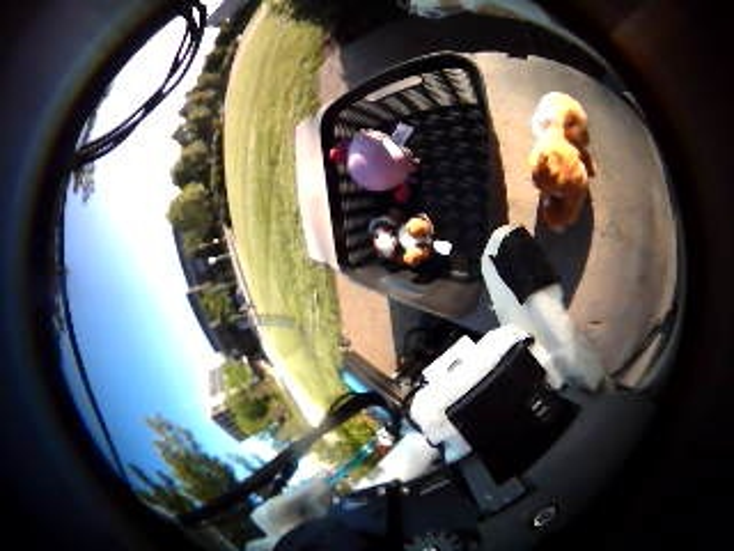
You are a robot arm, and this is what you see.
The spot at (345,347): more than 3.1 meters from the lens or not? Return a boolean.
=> False
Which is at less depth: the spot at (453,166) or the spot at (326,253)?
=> The spot at (453,166)
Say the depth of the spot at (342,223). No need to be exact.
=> Approx. 0.37 meters
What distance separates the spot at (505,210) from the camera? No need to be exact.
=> Approx. 0.23 meters
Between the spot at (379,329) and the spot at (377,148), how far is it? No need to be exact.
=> Approx. 1.45 meters
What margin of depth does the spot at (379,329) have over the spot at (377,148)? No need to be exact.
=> Approx. 1.25 meters
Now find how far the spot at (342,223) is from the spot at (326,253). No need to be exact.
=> Approx. 0.33 meters
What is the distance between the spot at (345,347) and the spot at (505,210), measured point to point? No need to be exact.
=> Approx. 2.27 meters
